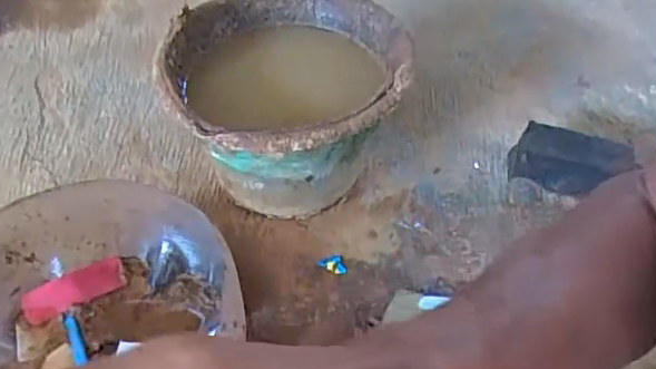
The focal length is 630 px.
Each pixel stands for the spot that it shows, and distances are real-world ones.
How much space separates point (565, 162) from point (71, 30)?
736mm

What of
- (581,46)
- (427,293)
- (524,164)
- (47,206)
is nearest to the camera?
(47,206)

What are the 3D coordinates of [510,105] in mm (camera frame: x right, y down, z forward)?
(232, -101, 812)

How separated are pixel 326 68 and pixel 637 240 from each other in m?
0.439

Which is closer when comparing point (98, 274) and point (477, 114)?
point (98, 274)

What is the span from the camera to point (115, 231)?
24.19 inches

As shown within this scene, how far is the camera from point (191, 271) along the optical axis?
603 mm

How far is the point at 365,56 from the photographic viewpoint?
68.7 cm

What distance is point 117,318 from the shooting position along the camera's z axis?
583 mm

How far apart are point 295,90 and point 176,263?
23.9cm

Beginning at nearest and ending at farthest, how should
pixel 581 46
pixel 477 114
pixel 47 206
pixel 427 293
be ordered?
1. pixel 47 206
2. pixel 427 293
3. pixel 477 114
4. pixel 581 46

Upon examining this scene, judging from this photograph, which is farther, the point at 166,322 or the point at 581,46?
the point at 581,46

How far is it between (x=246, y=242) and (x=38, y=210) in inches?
7.89

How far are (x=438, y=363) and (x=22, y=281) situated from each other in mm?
479

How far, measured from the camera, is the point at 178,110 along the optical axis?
1.833 feet

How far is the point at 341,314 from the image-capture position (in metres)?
0.609

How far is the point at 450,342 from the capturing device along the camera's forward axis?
9.41 inches

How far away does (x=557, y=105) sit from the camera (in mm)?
809

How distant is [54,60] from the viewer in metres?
0.889

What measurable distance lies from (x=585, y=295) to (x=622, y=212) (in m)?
0.072

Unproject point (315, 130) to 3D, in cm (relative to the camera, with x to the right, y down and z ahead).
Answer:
(-1.1, -4.5, 53.3)

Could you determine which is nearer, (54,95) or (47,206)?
(47,206)

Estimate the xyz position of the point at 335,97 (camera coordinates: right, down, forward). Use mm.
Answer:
(9, -100, 722)
